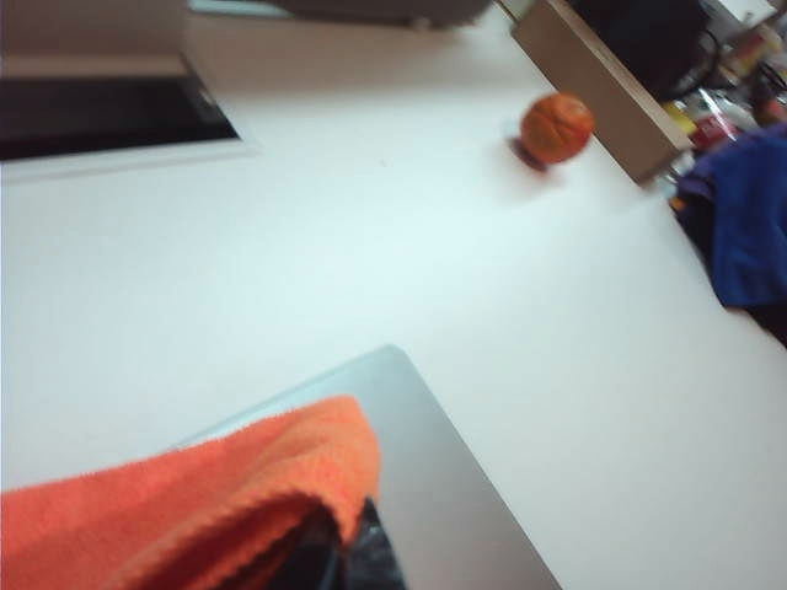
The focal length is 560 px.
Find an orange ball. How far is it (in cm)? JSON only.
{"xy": [556, 128], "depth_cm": 58.9}
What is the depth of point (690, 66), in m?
0.89
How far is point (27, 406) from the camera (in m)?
0.25
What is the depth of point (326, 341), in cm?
35.5
